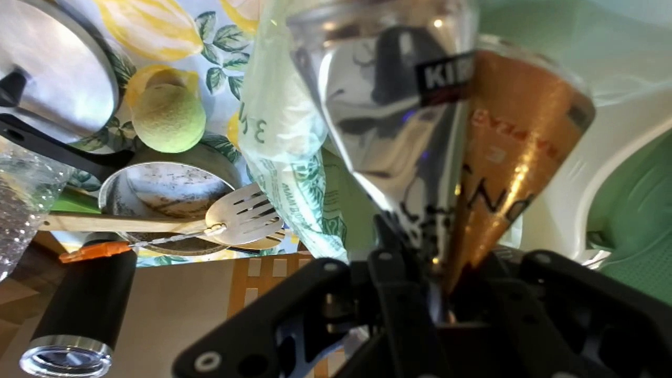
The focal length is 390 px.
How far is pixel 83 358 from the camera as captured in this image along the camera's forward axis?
446 mm

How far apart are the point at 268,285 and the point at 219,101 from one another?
0.503m

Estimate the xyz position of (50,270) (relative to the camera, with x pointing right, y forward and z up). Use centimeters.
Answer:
(-81.9, 109.3, -22.1)

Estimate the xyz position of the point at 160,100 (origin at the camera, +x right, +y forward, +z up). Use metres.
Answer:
(-0.165, 0.357, 0.085)

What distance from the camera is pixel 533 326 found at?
8.6 cm

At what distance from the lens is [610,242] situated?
0.810 ft

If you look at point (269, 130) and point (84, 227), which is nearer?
point (269, 130)

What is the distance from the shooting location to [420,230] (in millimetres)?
124

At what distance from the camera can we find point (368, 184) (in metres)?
0.129

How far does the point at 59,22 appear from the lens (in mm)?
326

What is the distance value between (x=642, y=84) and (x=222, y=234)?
16.14 inches

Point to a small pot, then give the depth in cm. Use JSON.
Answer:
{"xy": [168, 189], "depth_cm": 49.5}

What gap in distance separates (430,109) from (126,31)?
13.66 inches

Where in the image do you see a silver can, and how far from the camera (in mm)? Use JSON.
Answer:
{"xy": [388, 105], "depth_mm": 120}

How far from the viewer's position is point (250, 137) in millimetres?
211

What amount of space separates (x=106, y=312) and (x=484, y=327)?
0.515 metres

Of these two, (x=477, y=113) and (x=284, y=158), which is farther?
(x=284, y=158)

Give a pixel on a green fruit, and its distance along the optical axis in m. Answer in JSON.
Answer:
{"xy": [170, 118], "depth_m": 0.357}

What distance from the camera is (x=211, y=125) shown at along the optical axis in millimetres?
434

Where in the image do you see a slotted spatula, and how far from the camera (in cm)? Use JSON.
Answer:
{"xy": [244, 218], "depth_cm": 45.1}

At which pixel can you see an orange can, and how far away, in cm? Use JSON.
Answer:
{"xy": [517, 142], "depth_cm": 11.6}

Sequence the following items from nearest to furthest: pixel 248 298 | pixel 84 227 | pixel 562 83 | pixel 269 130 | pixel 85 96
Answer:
pixel 562 83
pixel 269 130
pixel 85 96
pixel 84 227
pixel 248 298
